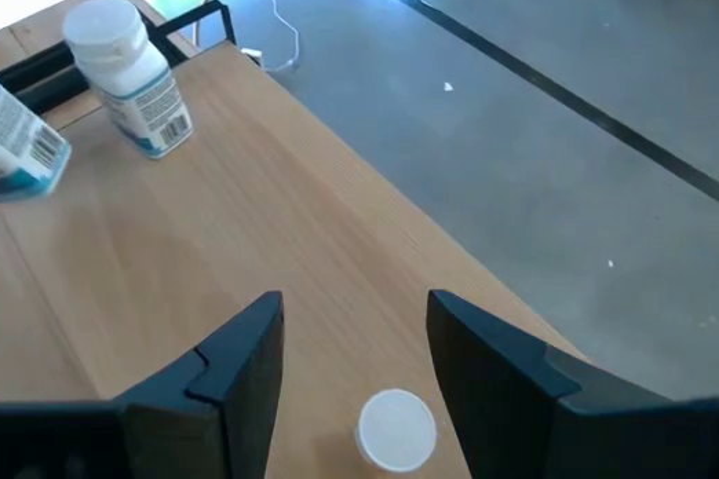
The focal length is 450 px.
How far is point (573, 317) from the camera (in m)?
1.235
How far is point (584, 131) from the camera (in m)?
1.560
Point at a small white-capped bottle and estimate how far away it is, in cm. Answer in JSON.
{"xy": [123, 65], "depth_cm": 23.9}
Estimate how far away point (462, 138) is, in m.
1.561
